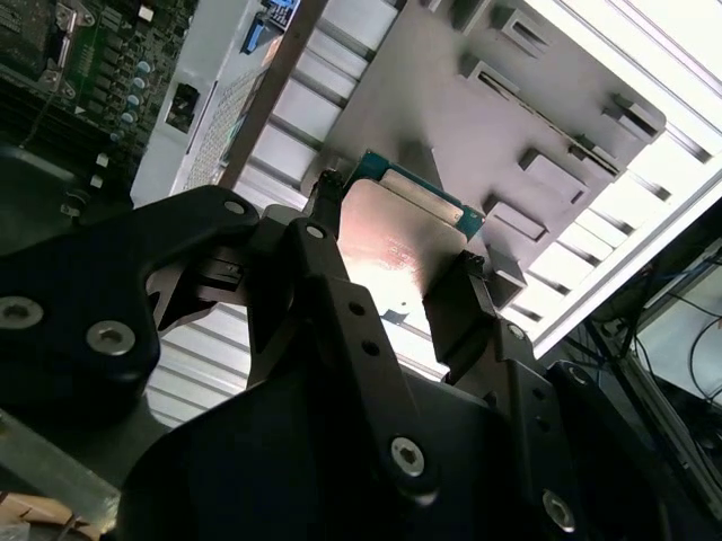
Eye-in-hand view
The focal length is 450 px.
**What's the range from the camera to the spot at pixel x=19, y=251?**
It's 6.9 cm away.

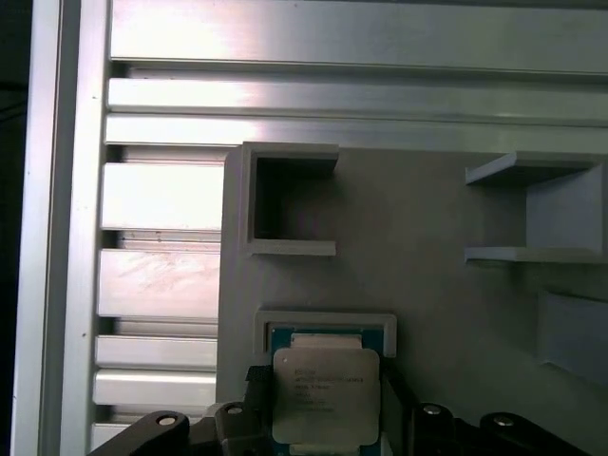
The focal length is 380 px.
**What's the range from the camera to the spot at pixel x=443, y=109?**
It's 17.6 cm away.

